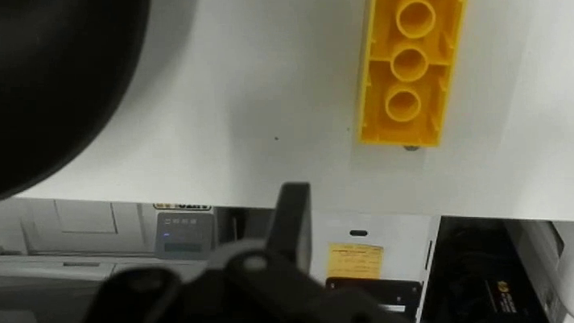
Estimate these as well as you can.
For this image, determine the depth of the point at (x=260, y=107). 24.0 centimeters
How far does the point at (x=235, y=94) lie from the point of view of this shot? 23.8 centimeters
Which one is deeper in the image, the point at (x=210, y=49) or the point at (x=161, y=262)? the point at (x=161, y=262)
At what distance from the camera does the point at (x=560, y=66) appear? 22.1 centimeters
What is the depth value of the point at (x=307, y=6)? 21.9 centimeters
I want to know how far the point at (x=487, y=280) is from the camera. 97.2 centimeters
